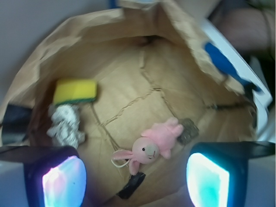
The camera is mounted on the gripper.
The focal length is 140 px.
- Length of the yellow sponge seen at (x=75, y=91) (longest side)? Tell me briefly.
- around 58mm
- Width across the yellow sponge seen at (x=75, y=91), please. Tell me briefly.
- About 33mm, judging by the image.
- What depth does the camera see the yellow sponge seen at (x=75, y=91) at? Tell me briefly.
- It's roughly 192mm from the lens.
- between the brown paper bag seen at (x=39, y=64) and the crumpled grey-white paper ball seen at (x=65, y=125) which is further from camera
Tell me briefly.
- I'd go with the crumpled grey-white paper ball.
